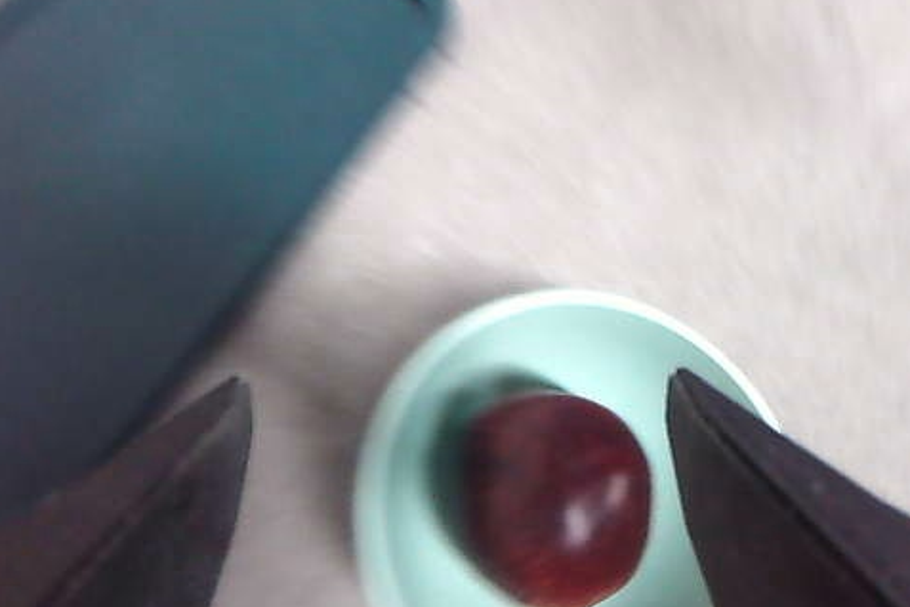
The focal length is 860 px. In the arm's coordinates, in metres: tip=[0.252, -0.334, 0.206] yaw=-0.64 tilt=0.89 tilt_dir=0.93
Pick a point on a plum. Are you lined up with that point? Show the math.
Plum: at (561, 499)
Where the gripper would land if lowered vertically: (467, 550)
Gap right in the image ≈ 0.026 m
Gap up in the image ≈ 0.009 m
Image right, in the arm's axes = (cos(yaw), sin(yaw)) = (cos(-0.64), sin(-0.64)) = (0.802, -0.597)
Image up, in the arm's axes = (-sin(yaw), cos(yaw)) = (0.597, 0.802)
Move = gap right × image right + gap up × image up = 0.026 × (0.802, -0.597) + 0.009 × (0.597, 0.802) = (0.026, -0.008) m
Target = tip + move = (0.252, -0.334) + (0.026, -0.008) = (0.278, -0.342) m
Length of the move = √(0.026² + (-0.008)²) = 0.027 m
Lined up (within 0.02 m)? 0.027 ≥ 0.02, so no
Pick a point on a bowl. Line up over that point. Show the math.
Bowl: at (403, 495)
Where the gripper would land if lowered vertically: (467, 550)
Gap right in the image ≈ -0.019 m
Gap up in the image ≈ 0.018 m
Image right, in the arm's axes = (cos(yaw), sin(yaw)) = (cos(-0.64), sin(-0.64)) = (0.802, -0.597)
Image up, in the arm's axes = (-sin(yaw), cos(yaw)) = (0.597, 0.802)
Move = gap right × image right + gap up × image up = -0.019 × (0.802, -0.597) + 0.018 × (0.597, 0.802) = (-0.004, 0.026) m
Target = tip + move = (0.252, -0.334) + (-0.004, 0.026) = (0.248, -0.308) m
Length of the move = √((-0.004)² + 0.026²) = 0.026 m
Lined up already (within 0.02 m)? 0.026 ≥ 0.02, so no
